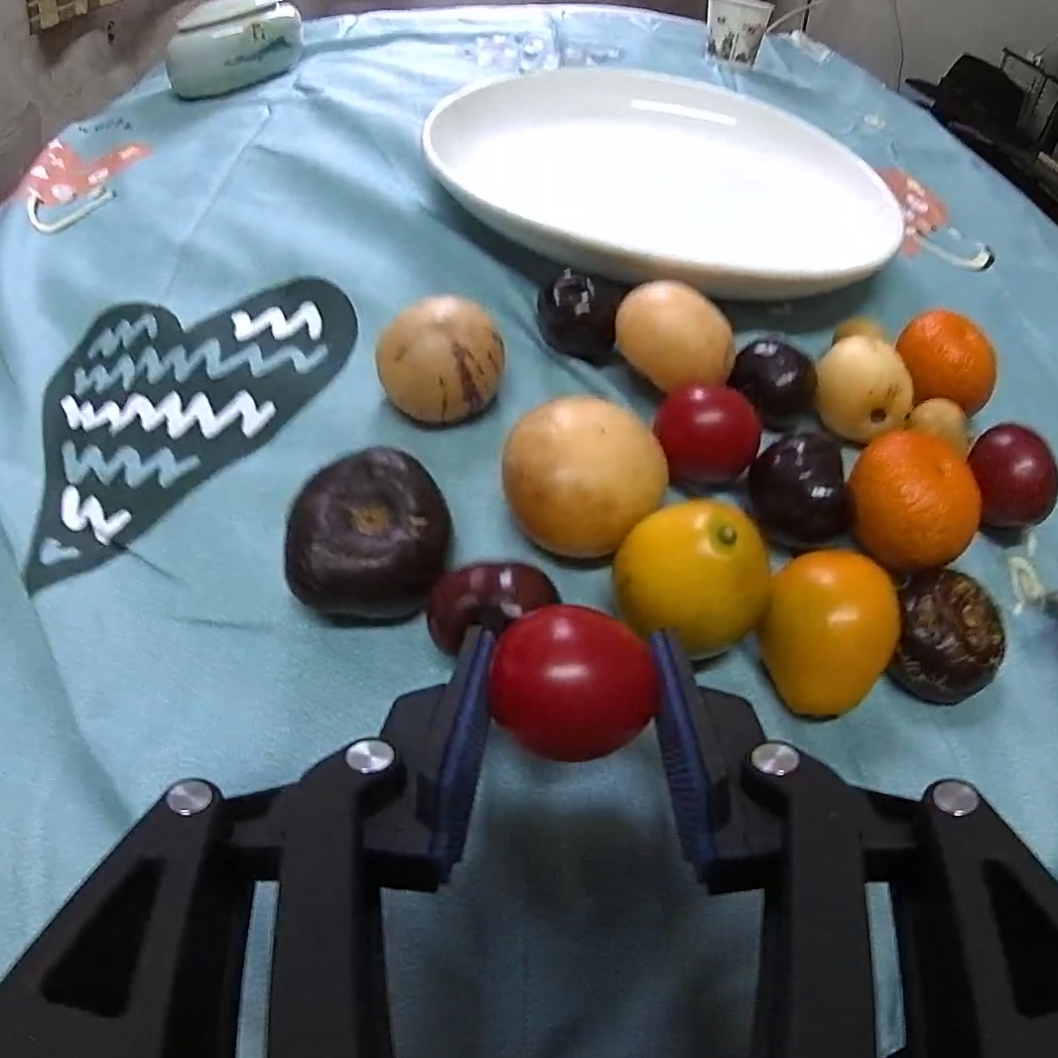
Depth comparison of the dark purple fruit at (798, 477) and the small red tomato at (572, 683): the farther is the dark purple fruit.
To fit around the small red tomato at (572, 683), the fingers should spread 3.1 centimetres.
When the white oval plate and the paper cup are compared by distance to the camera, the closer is the white oval plate.
